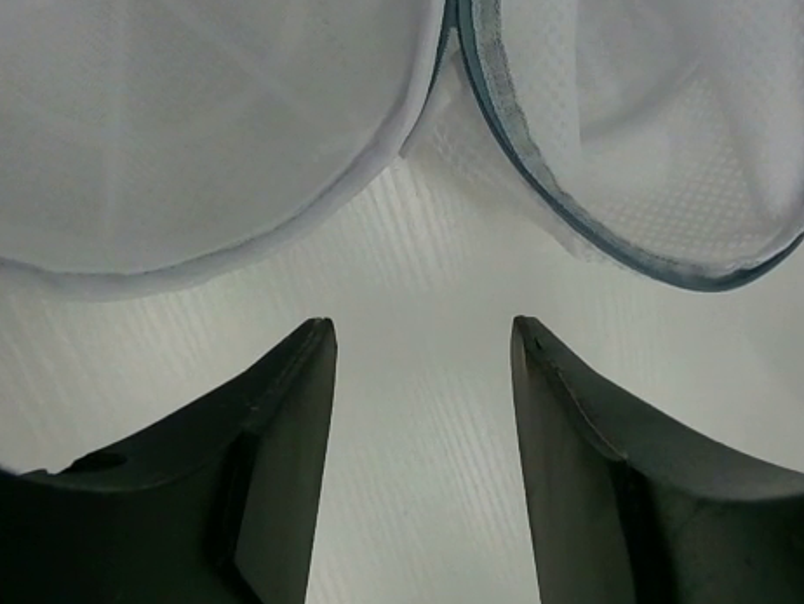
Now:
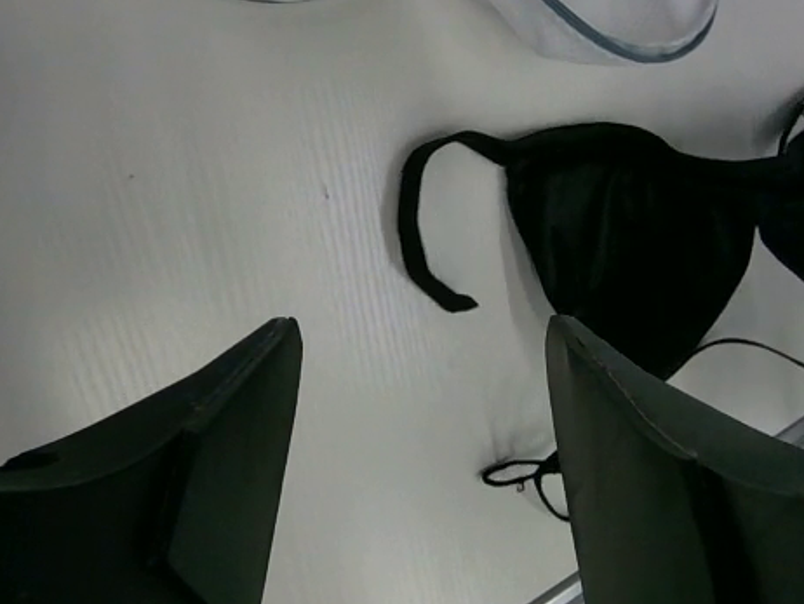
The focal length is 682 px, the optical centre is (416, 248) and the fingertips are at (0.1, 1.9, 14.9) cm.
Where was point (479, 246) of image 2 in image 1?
[476, 490]
